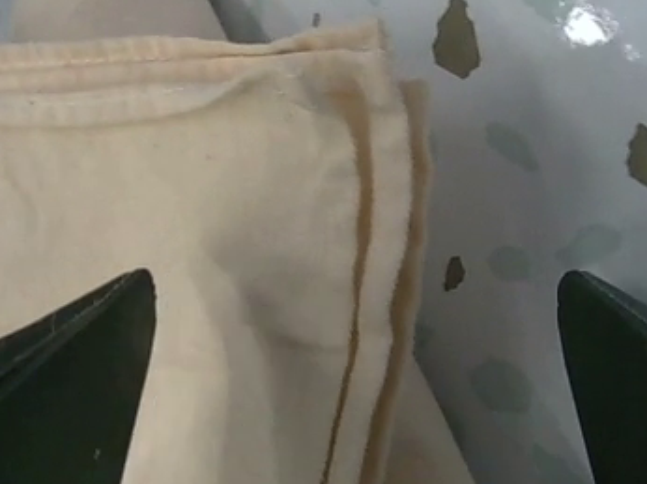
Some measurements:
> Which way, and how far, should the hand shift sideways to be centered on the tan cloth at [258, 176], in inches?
0.8 in to the left, approximately.
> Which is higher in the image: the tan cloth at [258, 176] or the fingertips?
The tan cloth at [258, 176] is higher in the image.
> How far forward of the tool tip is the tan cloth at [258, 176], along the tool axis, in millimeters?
Approximately 18 mm.
